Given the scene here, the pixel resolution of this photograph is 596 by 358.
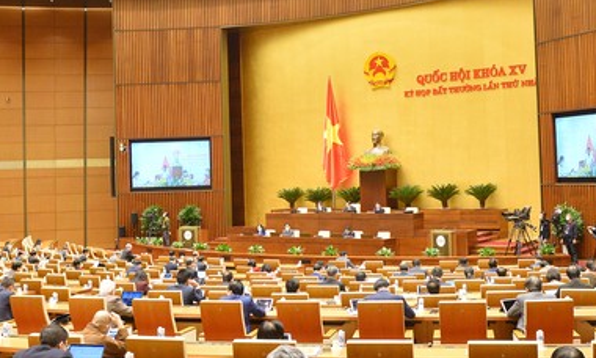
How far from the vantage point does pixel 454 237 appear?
17.0 metres

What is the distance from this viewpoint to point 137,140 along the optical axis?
23.5m

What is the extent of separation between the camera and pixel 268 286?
9628 mm

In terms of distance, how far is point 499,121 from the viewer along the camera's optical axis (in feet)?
66.9

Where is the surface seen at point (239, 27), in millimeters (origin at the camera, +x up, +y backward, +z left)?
(4533, -23393, 1759)

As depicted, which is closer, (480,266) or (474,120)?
(480,266)

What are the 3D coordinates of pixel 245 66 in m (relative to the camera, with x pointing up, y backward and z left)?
(3.58, -24.93, 1.67)

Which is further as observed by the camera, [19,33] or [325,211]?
[19,33]

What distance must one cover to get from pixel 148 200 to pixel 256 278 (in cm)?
1258

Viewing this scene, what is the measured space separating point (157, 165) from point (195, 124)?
1.65 m

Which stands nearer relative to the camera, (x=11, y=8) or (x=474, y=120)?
(x=474, y=120)

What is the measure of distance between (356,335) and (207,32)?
56.2 ft

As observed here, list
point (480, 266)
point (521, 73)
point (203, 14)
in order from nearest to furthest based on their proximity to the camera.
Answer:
point (480, 266) < point (521, 73) < point (203, 14)

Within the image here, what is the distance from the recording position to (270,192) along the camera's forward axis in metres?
24.5

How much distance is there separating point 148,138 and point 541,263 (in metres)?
13.0

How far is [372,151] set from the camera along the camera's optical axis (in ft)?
70.7

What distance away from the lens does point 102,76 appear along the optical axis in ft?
86.6

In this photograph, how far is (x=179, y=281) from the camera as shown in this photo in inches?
370

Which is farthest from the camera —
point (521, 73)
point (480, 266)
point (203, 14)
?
point (203, 14)

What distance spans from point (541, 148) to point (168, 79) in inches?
443

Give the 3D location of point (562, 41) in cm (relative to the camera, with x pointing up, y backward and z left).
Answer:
(303, -1720, -584)

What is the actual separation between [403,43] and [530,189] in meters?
5.43

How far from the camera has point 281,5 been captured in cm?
2291
